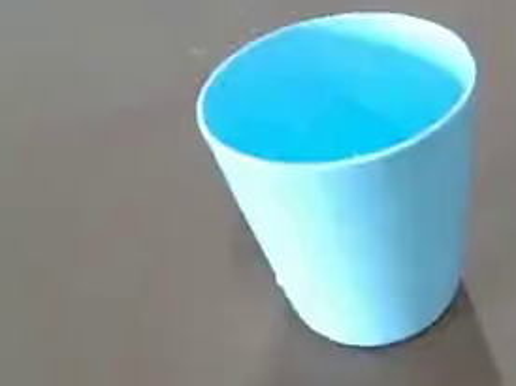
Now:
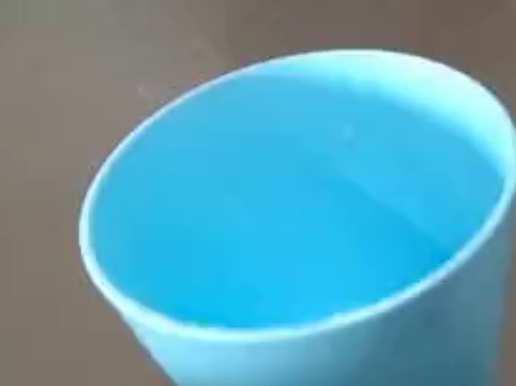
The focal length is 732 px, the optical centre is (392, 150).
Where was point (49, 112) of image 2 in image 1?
[128, 67]
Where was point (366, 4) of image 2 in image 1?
out of view
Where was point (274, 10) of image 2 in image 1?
out of view
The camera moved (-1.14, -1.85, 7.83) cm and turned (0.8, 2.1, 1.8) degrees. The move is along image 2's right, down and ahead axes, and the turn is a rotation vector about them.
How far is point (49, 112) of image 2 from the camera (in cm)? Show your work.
Match in image 1: (128, 67)
Lens distortion: small
Corrected for the turn = (128, 67) rotated by (-0.8, -2.1, -1.8) degrees = (95, 85)
Parallax in x = 95 - 49 = 46 px
Pixels from centre = 95 - 392 = -297 px
Depth = (focal length * move right - pixels from centre * move ahead) / parallax = (732 * (-1.14) - (-297) * 7.83) / 46 = (-834.48 - (-2325.51)) / 46 = 1491.03 / 46 = 32.4 cm
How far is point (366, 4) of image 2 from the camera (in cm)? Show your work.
Match in image 1: out of view, so can't triangulate
Estimated depth: about 36.4 cm
